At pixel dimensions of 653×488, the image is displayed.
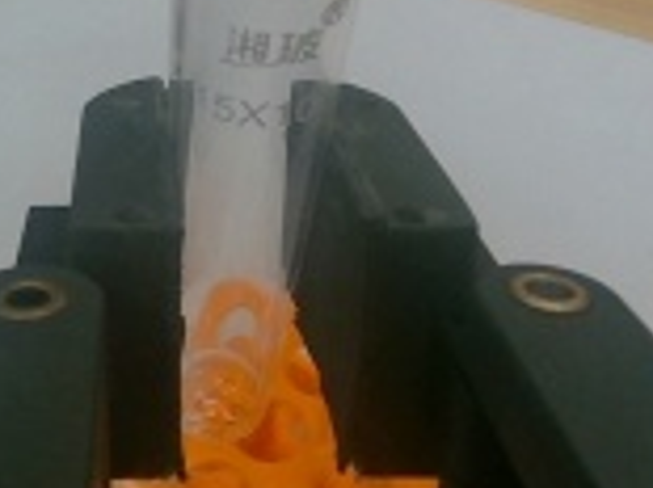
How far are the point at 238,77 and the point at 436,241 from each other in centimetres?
2.2

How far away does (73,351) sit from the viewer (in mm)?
66

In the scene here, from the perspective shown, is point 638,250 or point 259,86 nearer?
point 259,86

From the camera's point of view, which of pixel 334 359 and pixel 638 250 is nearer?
pixel 334 359

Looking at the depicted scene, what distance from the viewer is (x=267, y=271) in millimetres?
94

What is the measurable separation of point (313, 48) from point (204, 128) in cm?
1.2

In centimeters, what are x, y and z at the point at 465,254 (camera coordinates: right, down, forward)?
(1.1, 0.1, 8.2)

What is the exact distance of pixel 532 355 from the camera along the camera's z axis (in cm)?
7.1

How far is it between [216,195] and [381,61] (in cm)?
34.2

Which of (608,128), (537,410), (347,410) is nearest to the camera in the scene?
(537,410)

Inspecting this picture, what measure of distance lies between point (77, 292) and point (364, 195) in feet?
0.088

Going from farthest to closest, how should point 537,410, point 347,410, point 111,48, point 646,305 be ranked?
point 111,48
point 646,305
point 347,410
point 537,410

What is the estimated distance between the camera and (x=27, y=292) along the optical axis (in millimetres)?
73

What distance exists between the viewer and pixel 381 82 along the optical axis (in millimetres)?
405

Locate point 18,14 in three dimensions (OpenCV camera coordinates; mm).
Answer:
(-158, -118, 446)

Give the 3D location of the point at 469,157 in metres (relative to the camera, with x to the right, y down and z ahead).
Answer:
(0.054, -0.035, 0.372)

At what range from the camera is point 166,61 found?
41.9 cm

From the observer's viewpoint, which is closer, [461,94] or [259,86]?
[259,86]

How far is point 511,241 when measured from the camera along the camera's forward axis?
340mm

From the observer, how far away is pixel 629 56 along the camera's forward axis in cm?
41.8

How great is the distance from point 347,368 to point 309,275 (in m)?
0.012

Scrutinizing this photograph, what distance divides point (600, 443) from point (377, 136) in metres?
0.041

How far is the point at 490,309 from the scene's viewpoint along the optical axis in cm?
7.6
